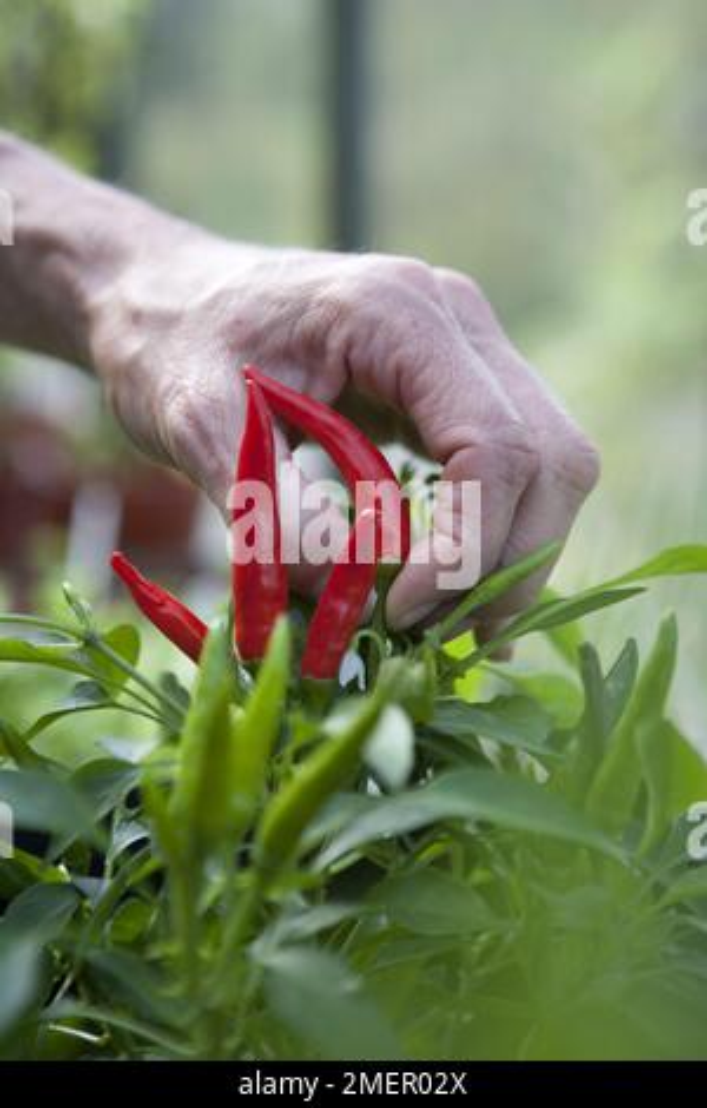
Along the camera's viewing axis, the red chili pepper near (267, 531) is 64 cm out.
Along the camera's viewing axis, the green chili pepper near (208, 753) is 51 cm out.
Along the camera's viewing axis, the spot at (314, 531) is 68 cm out.
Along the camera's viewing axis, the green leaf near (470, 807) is 52 cm out.
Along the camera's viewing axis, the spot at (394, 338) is 74 cm out.
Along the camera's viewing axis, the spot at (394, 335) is 74 cm out.
